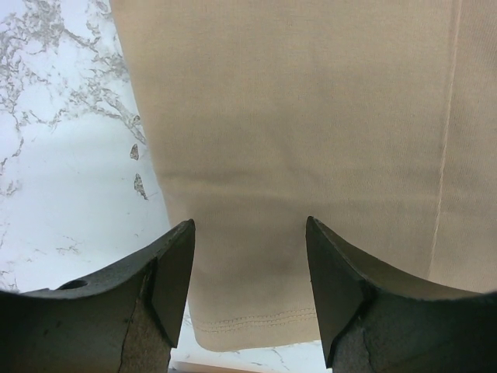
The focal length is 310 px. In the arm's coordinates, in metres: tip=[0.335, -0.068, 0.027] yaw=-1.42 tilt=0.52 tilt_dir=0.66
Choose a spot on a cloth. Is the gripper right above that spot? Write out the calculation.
Cloth: at (344, 113)
Going straight down, the gripper lands at: (256, 213)
Error right in the picture ≈ 0.039 m
Error up in the picture ≈ 0.054 m
Picture right, in the arm's axes = (cos(yaw), sin(yaw)) = (cos(-1.42), sin(-1.42)) = (0.150, -0.989)
Picture up, in the arm's axes = (-sin(yaw), cos(yaw)) = (0.989, 0.150)
Move = error right × picture right + error up × picture up = 0.039 × (0.150, -0.989) + 0.054 × (0.989, 0.150) = (0.059, -0.030) m
New position = tip + move = (0.335, -0.068) + (0.059, -0.030) = (0.394, -0.098) m
Distance to move = √(0.059² + (-0.030)²) = 0.066 m
Lined up (within 0.02 m)? 0.066 ≥ 0.02, so no
